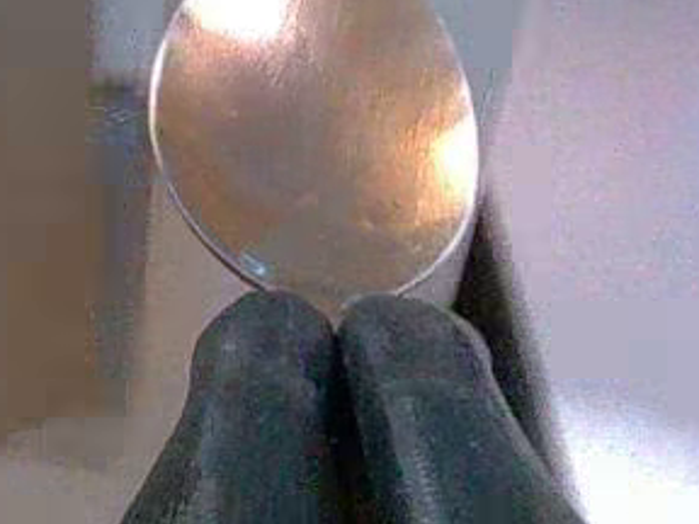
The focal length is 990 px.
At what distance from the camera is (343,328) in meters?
0.094

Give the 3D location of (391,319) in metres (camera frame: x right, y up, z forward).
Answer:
(0.004, -0.005, 0.089)

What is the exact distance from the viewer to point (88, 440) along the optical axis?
0.315 m

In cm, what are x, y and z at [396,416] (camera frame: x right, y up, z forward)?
(0.3, -1.1, 7.3)

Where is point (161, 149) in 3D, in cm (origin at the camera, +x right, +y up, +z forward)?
(-2.4, 1.4, 12.2)

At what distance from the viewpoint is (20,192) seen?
0.857ft

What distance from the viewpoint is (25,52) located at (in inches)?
9.43

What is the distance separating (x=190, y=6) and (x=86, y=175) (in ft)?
0.457

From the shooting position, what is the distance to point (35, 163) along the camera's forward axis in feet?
0.842

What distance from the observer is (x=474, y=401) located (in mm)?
75

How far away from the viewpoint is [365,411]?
77mm

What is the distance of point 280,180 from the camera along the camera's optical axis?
12.4 cm

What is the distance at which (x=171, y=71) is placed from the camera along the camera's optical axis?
12.5cm
